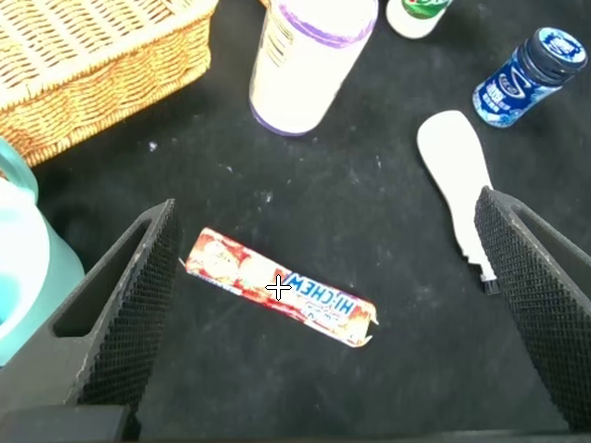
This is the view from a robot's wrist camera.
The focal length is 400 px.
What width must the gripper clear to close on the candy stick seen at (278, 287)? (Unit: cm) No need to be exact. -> 3 centimeters
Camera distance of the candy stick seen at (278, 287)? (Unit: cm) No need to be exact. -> 25 centimeters
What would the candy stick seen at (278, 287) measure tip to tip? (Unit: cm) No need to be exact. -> 12 centimeters
